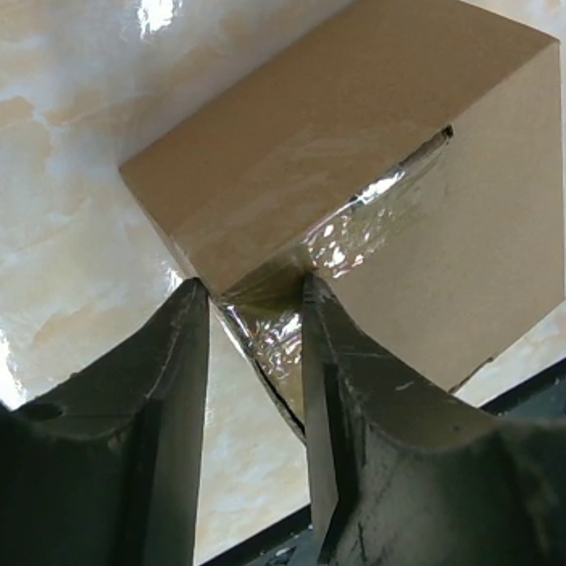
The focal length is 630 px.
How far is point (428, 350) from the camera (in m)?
0.187
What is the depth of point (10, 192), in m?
0.162
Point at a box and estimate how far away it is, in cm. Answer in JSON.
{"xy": [421, 87], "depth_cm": 15.0}
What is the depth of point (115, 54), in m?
0.158
